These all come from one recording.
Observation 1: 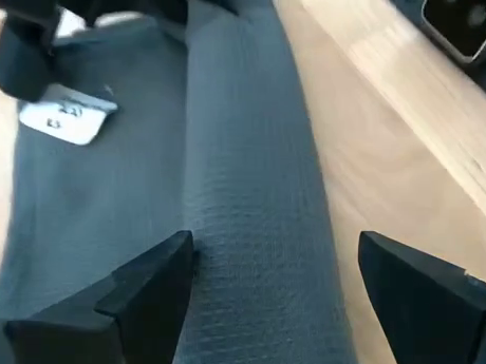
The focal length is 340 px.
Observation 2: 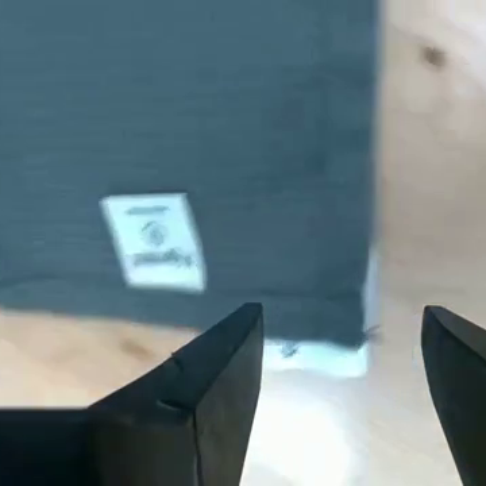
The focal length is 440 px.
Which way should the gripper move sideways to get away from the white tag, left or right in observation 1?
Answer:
right
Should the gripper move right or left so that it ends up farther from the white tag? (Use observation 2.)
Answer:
right
